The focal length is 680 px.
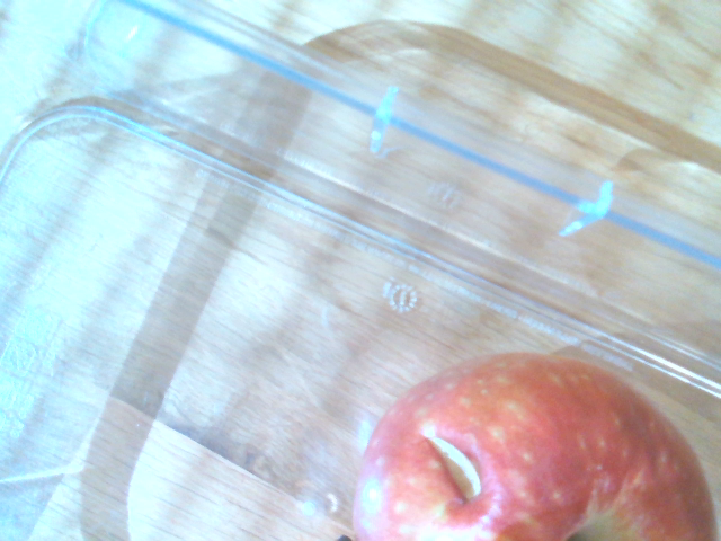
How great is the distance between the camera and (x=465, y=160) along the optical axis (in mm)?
230

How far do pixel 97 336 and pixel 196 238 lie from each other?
47 mm

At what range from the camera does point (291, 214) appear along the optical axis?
0.760 ft

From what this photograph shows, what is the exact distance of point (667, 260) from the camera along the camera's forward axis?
8.99 inches

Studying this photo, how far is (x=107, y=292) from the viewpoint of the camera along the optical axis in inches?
9.13

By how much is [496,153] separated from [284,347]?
96mm

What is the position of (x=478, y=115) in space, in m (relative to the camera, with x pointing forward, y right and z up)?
(0.226, 0.038, 0.049)

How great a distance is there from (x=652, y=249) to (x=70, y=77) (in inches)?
8.02

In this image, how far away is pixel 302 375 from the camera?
230mm

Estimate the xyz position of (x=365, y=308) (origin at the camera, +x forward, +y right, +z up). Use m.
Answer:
(0.230, 0.001, -0.015)

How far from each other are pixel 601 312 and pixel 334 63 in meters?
0.122

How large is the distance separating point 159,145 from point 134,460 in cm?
10.6

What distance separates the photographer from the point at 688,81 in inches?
8.78

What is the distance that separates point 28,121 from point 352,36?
0.113m

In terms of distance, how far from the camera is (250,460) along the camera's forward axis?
0.756 feet

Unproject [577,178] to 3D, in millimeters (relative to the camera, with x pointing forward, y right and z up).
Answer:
(225, 71, 28)

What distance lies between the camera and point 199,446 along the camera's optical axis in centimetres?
23.1

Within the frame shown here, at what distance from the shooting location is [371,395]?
9.04 inches
